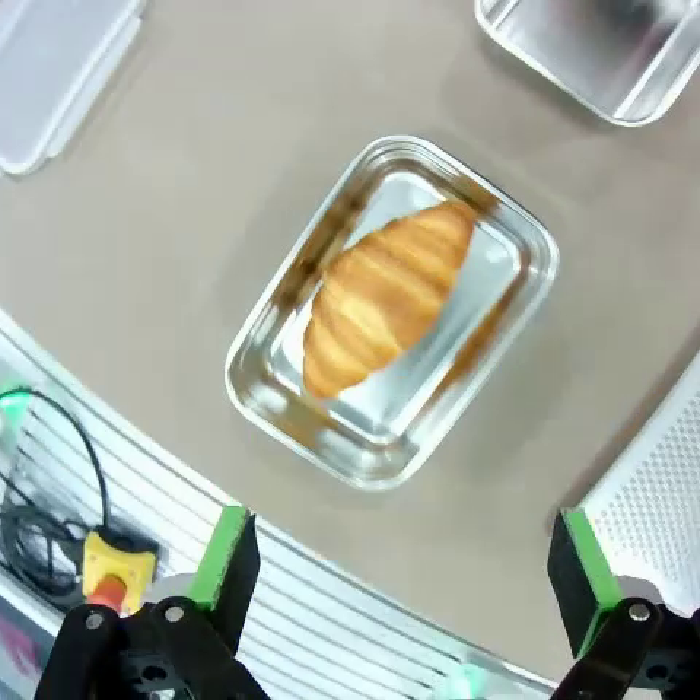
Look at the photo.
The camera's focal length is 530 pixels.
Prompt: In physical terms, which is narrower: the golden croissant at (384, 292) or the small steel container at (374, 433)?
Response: golden croissant

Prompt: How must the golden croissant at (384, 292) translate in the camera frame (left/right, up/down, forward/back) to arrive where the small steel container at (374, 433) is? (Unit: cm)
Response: 1.0 to the left, 8.7 down and 5.9 forward

